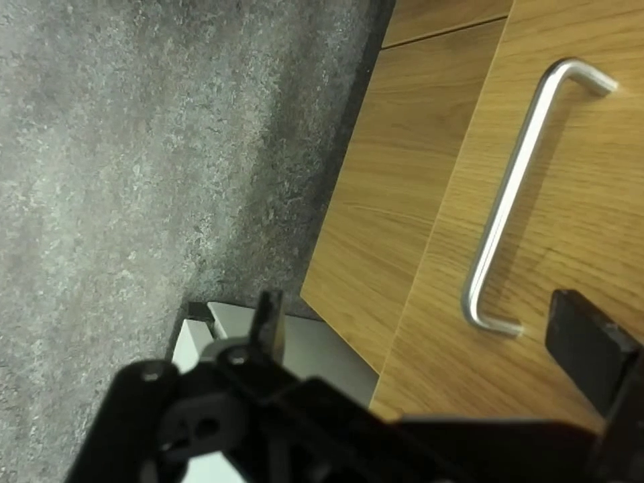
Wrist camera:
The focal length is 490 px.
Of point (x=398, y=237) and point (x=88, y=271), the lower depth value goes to point (x=398, y=237).
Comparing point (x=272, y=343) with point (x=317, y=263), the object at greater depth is point (x=317, y=263).
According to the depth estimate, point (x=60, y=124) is 81.3 cm from the camera.
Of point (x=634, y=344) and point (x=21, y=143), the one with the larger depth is point (x=21, y=143).
